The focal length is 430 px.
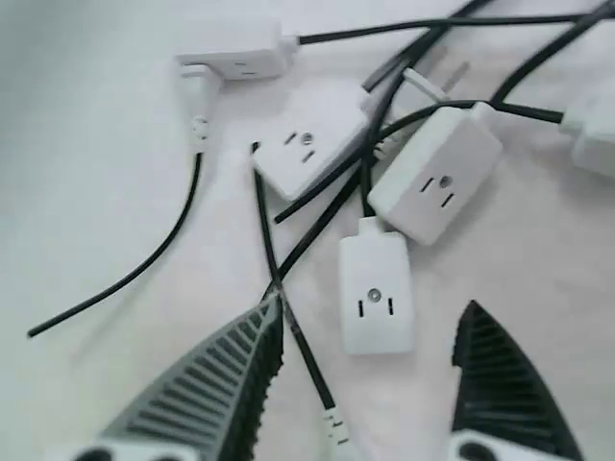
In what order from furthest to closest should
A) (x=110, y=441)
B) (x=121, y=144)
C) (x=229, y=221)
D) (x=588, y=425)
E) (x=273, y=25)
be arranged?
(x=121, y=144)
(x=229, y=221)
(x=273, y=25)
(x=588, y=425)
(x=110, y=441)

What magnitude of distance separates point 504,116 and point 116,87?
0.214 m

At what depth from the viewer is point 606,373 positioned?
171mm

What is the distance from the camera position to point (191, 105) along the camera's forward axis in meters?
0.228

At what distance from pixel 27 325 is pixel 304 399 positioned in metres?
0.177

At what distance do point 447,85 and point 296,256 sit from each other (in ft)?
0.346

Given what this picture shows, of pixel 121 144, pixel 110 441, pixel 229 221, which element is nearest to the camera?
pixel 110 441

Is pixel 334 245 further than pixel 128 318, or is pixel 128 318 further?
pixel 128 318

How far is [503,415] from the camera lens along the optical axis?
0.297 ft

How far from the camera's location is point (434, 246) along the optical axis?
0.194 m

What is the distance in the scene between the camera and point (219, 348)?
10.2cm

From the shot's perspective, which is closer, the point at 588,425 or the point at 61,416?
the point at 588,425

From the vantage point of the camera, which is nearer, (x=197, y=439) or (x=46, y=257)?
(x=197, y=439)

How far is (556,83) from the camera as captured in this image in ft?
0.611

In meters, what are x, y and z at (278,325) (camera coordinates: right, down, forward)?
(-0.008, 0.026, 0.119)

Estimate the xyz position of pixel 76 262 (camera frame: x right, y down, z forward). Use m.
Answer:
(-0.136, 0.018, 0.254)

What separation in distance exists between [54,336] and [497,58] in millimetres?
278

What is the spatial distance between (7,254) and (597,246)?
1.050 ft

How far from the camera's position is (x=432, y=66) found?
0.202 meters

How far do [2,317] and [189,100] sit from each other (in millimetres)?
181

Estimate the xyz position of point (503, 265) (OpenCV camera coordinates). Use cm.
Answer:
(8.3, 1.4, 18.6)

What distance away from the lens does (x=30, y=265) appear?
26.5 centimetres

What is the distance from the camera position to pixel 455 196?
17.6 centimetres
